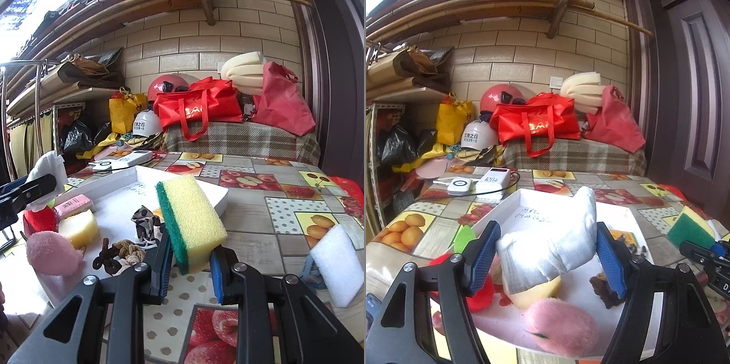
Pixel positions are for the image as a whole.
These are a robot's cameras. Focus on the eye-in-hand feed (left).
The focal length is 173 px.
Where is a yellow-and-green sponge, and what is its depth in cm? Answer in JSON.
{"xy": [191, 221], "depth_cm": 9.5}
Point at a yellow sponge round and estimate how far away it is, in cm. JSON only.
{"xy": [80, 227], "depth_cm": 20.7}
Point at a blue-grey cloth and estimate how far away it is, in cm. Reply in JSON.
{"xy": [310, 270], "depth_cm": 14.1}
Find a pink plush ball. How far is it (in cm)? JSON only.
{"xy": [52, 253], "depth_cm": 13.2}
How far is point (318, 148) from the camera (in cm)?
59.5
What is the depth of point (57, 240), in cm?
15.2
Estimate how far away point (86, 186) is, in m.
0.312
